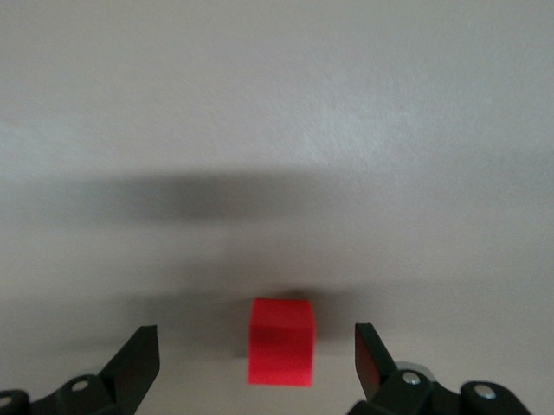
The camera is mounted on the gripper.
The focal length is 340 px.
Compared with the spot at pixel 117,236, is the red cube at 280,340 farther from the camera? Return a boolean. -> false
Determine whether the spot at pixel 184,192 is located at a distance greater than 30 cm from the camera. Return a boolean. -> false
